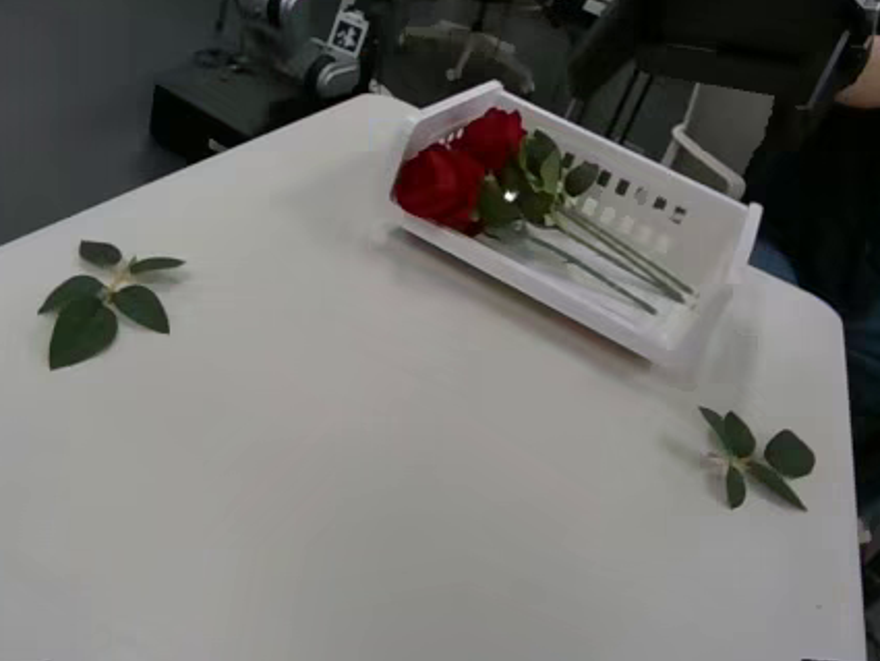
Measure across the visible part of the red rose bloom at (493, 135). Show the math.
Real size ≈ 6.0 cm
Edge pixels: (474, 121), (516, 154)
Size in pixels = √((516 - 474)² + (154 - 121)²) = 53 px
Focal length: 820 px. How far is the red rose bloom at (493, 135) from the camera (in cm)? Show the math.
Depth = focal length × real size / size in pixels = 820 × 6.0 / 53 = 92.8 cm
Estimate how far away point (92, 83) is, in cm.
270.7
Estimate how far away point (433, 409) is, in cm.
65.3
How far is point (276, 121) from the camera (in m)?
2.408
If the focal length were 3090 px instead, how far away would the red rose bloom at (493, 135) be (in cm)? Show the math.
Depth = focal length × real size / size in pixels = 3090 × 6.0 / 53 = 349.8 cm
